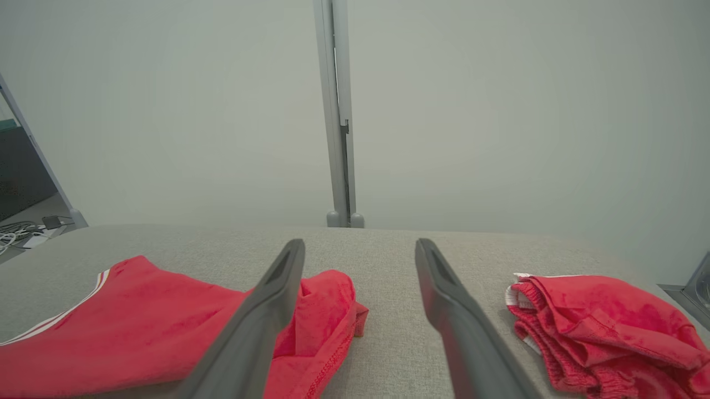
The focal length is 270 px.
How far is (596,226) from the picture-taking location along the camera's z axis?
70.5cm

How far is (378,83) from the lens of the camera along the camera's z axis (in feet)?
2.07

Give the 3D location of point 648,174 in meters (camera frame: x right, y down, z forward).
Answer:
(0.701, -0.112, 0.620)

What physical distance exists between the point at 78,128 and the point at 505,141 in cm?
122.3

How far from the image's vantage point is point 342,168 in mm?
767

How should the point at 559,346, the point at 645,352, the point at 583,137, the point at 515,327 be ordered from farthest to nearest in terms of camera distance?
the point at 583,137
the point at 515,327
the point at 559,346
the point at 645,352

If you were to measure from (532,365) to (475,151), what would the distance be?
54.1 cm

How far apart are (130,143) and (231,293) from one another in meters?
0.79

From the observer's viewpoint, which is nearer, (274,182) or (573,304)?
(573,304)

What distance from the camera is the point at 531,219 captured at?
28.61 inches

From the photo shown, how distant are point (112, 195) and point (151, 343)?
0.95 m

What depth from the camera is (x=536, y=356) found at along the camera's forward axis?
0.820 feet

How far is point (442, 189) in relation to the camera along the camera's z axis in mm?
730

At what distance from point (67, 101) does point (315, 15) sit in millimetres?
790

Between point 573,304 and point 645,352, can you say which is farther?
point 573,304

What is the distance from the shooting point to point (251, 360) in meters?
0.06

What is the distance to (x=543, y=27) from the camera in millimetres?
527

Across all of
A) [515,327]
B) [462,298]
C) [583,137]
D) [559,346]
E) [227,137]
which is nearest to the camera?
[462,298]

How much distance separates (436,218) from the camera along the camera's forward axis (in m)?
0.78

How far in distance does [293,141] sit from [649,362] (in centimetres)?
74.6

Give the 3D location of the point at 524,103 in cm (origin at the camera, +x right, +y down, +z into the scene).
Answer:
(37.8, -26.3, 59.9)

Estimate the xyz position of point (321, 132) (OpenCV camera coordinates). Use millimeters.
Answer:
(-87, -234, 718)

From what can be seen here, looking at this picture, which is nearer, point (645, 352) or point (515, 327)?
point (645, 352)
